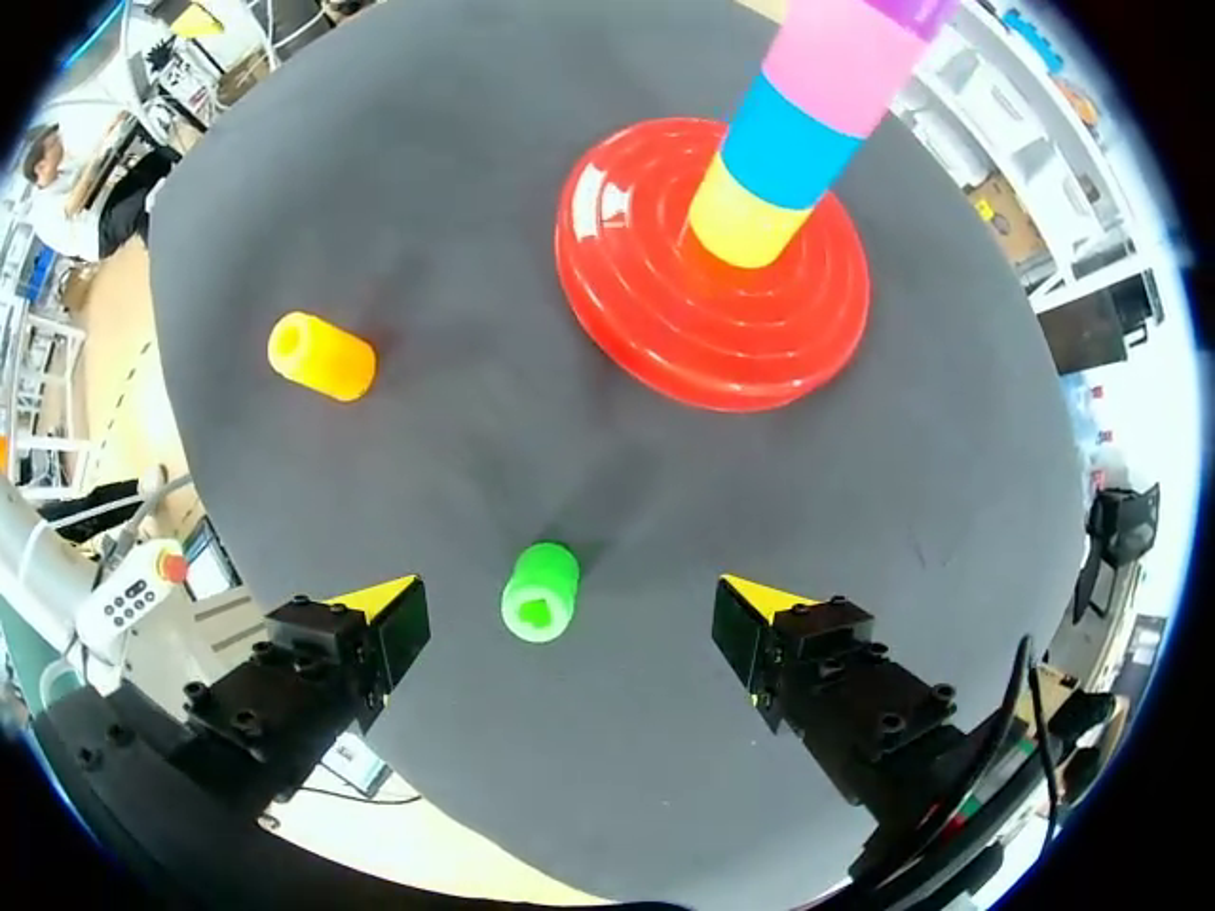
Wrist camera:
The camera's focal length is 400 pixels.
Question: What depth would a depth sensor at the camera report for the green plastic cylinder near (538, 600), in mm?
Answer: 125

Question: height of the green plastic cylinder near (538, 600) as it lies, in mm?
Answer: 54

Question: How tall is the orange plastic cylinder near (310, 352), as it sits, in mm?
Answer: 53

